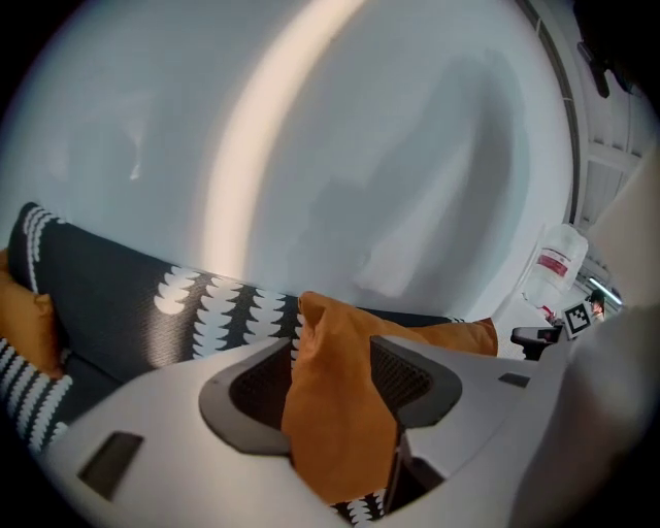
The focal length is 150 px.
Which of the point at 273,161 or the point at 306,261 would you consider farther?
the point at 306,261

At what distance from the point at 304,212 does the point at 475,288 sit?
0.569 metres

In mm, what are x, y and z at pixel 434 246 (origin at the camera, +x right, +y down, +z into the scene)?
(197, -34, 268)

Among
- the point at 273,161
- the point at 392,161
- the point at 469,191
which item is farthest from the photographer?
the point at 469,191

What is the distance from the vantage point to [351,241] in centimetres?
22.3

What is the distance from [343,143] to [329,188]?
0.057 metres

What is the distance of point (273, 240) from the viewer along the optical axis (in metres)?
0.195

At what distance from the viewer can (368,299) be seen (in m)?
0.287

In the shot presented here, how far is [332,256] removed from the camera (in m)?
0.226

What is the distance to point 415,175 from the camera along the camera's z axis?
0.194 metres

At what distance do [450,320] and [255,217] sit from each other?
576mm

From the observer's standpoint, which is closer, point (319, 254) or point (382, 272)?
point (319, 254)

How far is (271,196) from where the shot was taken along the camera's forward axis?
17.0cm

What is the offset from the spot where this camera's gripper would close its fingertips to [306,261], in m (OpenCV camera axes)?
(-0.045, -0.058, 0.111)

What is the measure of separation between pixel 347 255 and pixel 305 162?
0.137 meters

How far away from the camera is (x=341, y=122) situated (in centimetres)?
14.4

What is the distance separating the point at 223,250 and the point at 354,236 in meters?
0.182

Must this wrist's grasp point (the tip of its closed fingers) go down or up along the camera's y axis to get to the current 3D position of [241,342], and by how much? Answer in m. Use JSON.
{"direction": "down", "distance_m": 0.050}

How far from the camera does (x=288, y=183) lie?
167 millimetres

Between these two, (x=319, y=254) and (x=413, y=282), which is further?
(x=413, y=282)

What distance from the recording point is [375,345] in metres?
0.079

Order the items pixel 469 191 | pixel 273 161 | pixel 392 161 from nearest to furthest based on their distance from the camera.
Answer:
pixel 273 161 → pixel 392 161 → pixel 469 191

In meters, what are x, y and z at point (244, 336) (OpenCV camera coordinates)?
(-0.115, 0.095, 0.178)

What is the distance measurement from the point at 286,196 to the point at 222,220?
0.282ft

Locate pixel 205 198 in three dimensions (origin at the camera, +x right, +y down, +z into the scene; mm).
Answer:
(-153, -80, 148)

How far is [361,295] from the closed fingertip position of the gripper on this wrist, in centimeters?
17.3

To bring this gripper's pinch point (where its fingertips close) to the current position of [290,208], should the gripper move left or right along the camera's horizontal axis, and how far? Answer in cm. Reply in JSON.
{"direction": "left", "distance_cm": 6.0}
